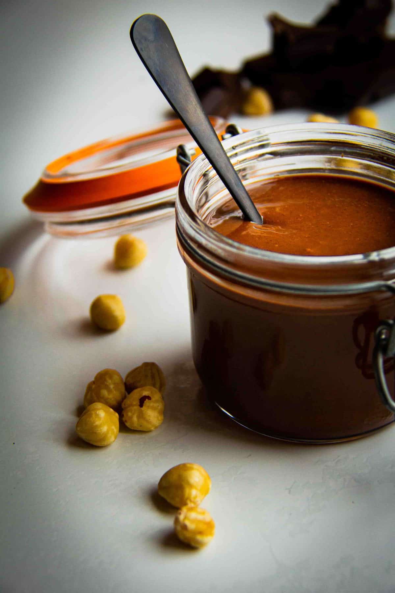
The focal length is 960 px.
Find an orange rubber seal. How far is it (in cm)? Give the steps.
Location: (112, 181)
Endpoints: (25, 203), (223, 128)
Span in pixels = sqrt((223 - 25)^2 + (203 - 128)^2) = 212 px
Physical span: about 8.6 cm
Depth = focal length * physical span / span in pixels = 960 * 8.6 / 212 = 38.9 cm
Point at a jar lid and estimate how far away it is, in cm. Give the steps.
Location: (114, 183)
Endpoints: (34, 216), (225, 126)
Span in pixels = sqrt((225 - 34)^2 + (216 - 126)^2) = 211 px
Physical span: about 8.7 cm
Depth = focal length * physical span / span in pixels = 960 * 8.7 / 211 = 39.6 cm
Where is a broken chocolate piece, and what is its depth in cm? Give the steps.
Location: (218, 91)
Endpoints: (199, 72), (238, 110)
Span in pixels = sqrt((238 - 199)^2 + (110 - 72)^2) = 54 px
Physical span: about 2.8 cm
Depth = focal length * physical span / span in pixels = 960 * 2.8 / 54 = 49.8 cm
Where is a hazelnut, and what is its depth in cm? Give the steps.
Location: (185, 485)
Endpoints: (157, 491), (210, 479)
Span in pixels = sqrt((210 - 157)^2 + (491 - 479)^2) = 54 px
Physical span: about 1.7 cm
Depth = focal length * physical span / span in pixels = 960 * 1.7 / 54 = 30.2 cm
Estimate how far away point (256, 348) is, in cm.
30.1
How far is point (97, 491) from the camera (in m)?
0.31
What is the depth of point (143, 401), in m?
0.33
